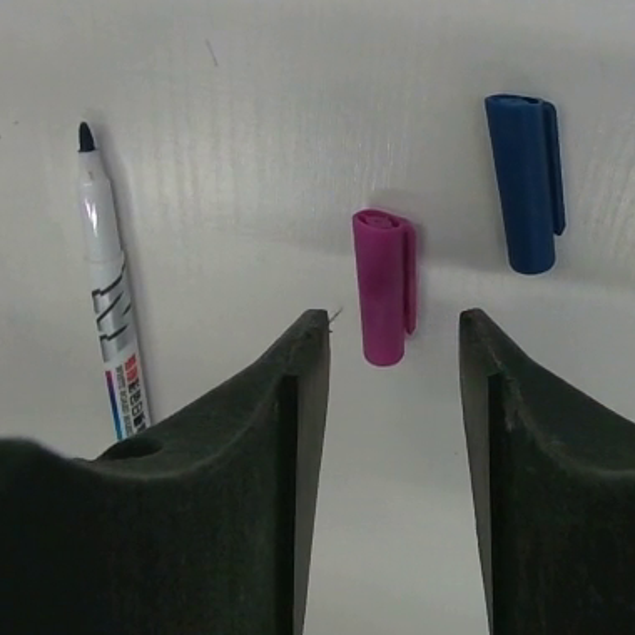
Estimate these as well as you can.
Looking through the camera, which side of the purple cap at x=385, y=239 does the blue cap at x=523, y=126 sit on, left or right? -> Right.
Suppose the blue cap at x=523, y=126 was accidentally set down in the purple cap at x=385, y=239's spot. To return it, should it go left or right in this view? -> Right.
